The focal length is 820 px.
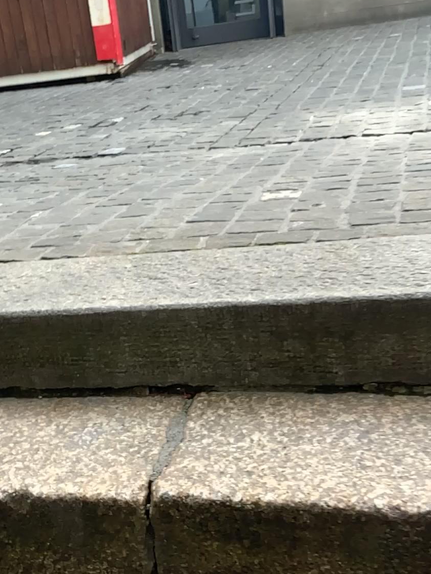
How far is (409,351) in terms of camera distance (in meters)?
1.29

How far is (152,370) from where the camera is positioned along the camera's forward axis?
1396 millimetres

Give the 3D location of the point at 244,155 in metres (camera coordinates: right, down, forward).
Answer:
(0.10, -0.48, 2.99)

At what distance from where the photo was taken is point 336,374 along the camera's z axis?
1331 mm

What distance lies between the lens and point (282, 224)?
1.81 metres

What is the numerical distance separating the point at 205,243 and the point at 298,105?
2.59 meters

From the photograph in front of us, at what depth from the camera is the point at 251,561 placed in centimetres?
110

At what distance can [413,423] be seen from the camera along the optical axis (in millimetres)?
1239

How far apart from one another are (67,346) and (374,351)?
517 millimetres

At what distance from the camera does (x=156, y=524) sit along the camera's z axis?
1.13 m

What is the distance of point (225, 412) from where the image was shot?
1.34 metres

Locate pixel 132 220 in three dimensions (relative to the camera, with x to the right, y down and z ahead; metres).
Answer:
(-0.20, -0.16, 2.03)

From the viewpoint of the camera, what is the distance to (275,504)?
105 centimetres

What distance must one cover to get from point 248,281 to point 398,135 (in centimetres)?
176

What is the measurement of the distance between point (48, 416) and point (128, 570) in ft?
1.11

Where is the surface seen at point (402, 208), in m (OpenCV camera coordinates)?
(0.42, -0.17, 1.87)
